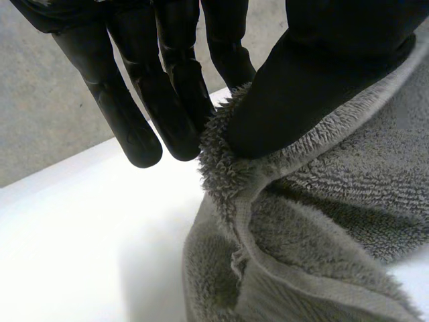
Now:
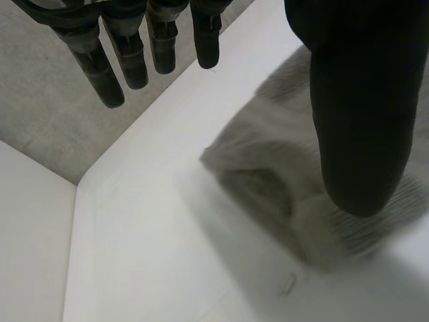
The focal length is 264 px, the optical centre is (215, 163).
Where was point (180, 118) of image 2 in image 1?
[82, 180]
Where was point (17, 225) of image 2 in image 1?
out of view
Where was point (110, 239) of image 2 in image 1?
out of view
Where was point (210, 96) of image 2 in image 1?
[118, 168]
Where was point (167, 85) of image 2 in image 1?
[94, 144]
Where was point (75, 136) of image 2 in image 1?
out of view
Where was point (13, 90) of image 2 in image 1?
out of view
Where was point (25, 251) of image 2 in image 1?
out of view
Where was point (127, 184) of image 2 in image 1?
out of view
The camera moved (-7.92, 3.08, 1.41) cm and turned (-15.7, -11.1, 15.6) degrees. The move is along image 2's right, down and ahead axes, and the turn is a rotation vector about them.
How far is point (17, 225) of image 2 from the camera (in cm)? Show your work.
In image 1: out of view, so can't triangulate
Depth by eye ≈ 39.4 cm
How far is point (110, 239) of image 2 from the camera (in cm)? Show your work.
In image 1: out of view, so can't triangulate
Depth by eye ≈ 36.6 cm
